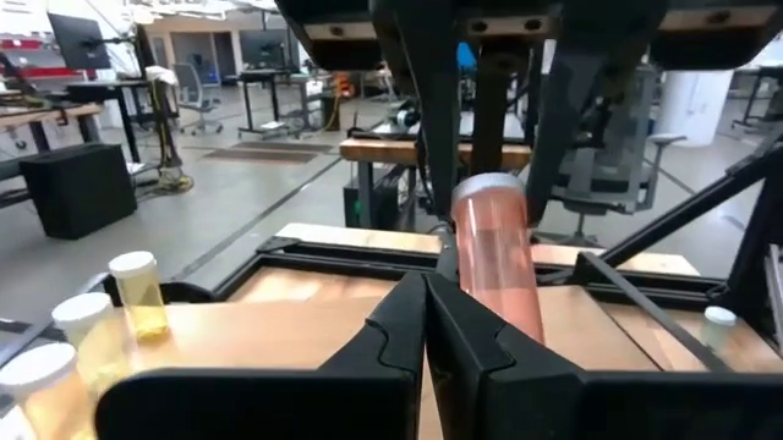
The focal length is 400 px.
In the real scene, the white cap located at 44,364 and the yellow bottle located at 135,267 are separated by 9.4 cm, point to point.
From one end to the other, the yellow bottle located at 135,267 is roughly 6.4 cm.
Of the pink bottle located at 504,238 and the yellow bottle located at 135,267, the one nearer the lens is the pink bottle.
